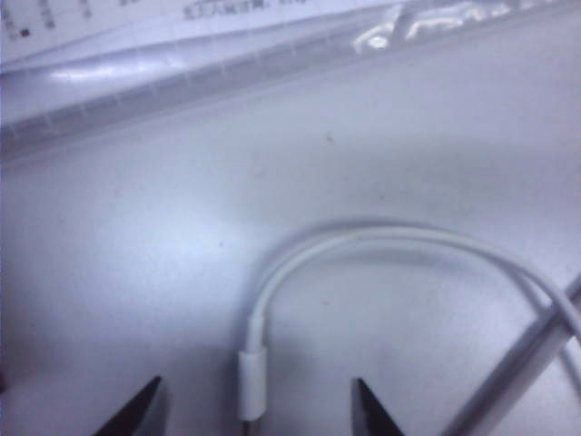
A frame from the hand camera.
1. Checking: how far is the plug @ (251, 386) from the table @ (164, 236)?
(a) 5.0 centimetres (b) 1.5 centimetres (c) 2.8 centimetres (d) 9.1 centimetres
(a) 5.0 centimetres
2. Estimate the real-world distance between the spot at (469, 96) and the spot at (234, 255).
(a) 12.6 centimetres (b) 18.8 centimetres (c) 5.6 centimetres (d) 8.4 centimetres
(d) 8.4 centimetres
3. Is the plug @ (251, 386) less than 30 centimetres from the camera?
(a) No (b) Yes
(b) Yes
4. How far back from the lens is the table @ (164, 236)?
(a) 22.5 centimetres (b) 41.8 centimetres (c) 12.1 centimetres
(c) 12.1 centimetres
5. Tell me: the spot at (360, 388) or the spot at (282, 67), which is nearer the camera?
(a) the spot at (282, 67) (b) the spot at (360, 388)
(b) the spot at (360, 388)
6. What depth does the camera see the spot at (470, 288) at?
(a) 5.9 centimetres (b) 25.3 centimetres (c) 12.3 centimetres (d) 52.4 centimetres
(c) 12.3 centimetres
